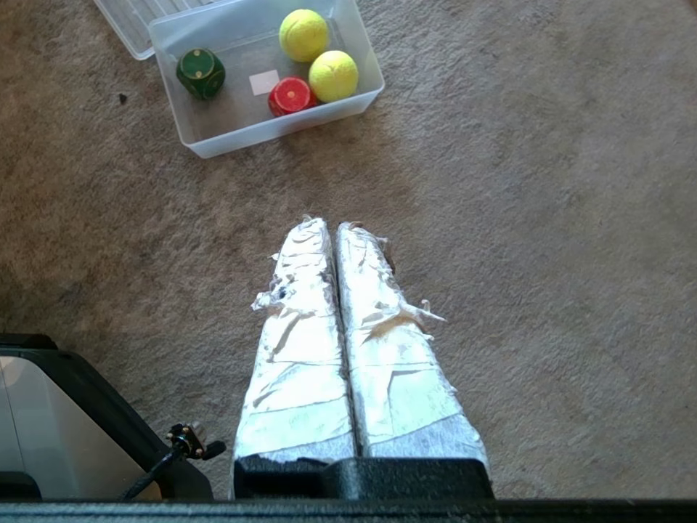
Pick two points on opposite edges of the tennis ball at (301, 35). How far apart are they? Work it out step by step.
Real size ≈ 6.5 cm
Edge pixels: (279, 35), (328, 35)
Apparent size = 328 − 279 = 49 px
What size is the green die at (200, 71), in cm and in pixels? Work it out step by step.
Real size ≈ 6.1 cm
Edge pixels: (184, 55), (218, 90)
Apparent size = √((218 − 184)² + (90 − 55)²) = 49 px
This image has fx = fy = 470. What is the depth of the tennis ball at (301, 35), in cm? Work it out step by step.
Distance = focal length × real size ÷ apparent size = 470 × 6.5 ÷ 49 = 62.3 cm
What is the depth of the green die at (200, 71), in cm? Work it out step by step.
Distance = focal length × real size ÷ apparent size = 470 × 6.1 ÷ 49 = 58.5 cm
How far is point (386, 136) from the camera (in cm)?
65.6
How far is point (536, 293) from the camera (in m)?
0.637
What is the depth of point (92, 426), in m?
0.374
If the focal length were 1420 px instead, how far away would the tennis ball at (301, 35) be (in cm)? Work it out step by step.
Distance = focal length × real size ÷ apparent size = 1420 × 6.5 ÷ 49 = 188.4 cm
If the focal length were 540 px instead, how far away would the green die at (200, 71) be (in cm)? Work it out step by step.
Distance = focal length × real size ÷ apparent size = 540 × 6.1 ÷ 49 = 67.2 cm
